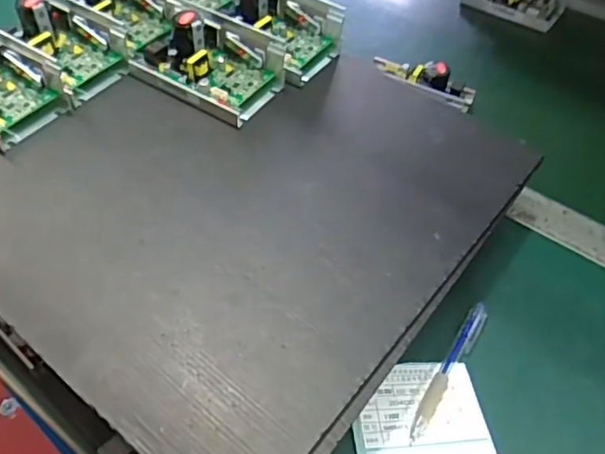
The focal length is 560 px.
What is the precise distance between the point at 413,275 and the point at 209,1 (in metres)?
0.375

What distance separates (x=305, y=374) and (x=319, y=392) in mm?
15

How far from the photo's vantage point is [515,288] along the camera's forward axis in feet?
1.626

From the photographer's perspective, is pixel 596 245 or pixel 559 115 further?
pixel 559 115

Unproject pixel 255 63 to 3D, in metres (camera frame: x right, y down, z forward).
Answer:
(-0.045, -0.154, 0.528)

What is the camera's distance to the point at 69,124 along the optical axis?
48.8cm

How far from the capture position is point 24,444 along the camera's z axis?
269mm

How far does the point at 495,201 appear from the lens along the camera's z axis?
1.502 feet

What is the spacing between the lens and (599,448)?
416 millimetres

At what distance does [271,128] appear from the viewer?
1.639 feet

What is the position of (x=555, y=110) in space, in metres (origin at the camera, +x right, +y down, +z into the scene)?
(0.542, -0.250, 1.218)

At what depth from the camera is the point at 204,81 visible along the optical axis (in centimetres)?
50.4

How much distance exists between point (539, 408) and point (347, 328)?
0.167m

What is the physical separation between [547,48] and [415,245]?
92.5 cm

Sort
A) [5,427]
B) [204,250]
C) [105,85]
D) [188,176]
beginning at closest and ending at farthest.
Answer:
[5,427] → [204,250] → [188,176] → [105,85]

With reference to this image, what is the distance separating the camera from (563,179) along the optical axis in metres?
1.237

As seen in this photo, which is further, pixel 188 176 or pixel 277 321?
pixel 188 176

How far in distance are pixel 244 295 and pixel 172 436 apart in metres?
0.104

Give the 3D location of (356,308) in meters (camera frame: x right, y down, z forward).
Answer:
(0.038, 0.056, 0.395)

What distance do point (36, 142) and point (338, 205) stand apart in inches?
10.29

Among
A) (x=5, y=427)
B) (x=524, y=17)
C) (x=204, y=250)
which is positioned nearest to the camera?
(x=5, y=427)

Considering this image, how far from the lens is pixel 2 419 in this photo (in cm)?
26.0

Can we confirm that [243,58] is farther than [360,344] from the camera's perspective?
Yes
